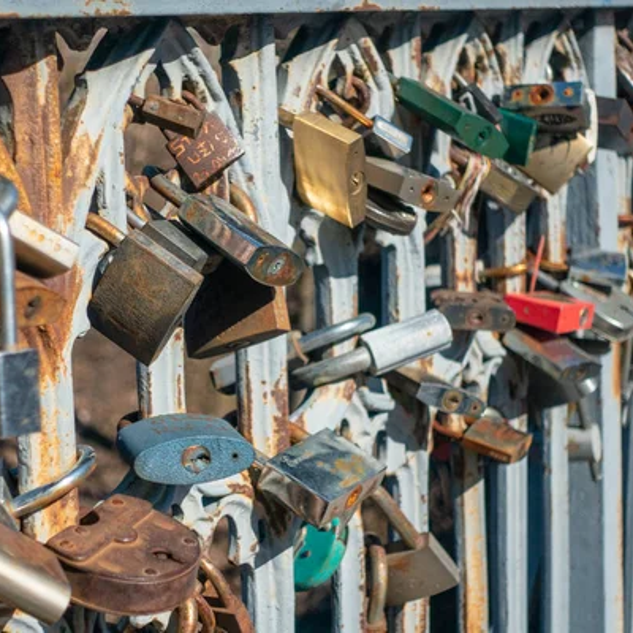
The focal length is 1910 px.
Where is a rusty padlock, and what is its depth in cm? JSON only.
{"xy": [128, 559], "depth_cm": 81.2}
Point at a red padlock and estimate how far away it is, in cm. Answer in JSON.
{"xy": [551, 312], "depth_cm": 111.5}
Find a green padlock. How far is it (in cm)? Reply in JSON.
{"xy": [451, 117], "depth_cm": 100.9}
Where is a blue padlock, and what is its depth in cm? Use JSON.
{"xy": [184, 448], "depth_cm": 85.1}
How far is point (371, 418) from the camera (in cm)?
103.1
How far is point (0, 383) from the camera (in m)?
0.675
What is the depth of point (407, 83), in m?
1.013
